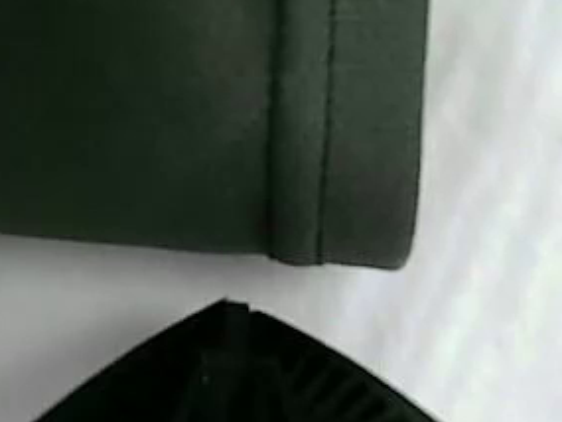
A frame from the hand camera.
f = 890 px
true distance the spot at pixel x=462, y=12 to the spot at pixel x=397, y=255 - 4.0 centimetres
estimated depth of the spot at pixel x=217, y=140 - 12.9 centimetres
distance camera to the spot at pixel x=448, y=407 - 14.2 centimetres
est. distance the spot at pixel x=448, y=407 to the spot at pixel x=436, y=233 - 2.8 centimetres
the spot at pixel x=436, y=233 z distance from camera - 14.1 centimetres
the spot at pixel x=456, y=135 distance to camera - 13.9 centimetres
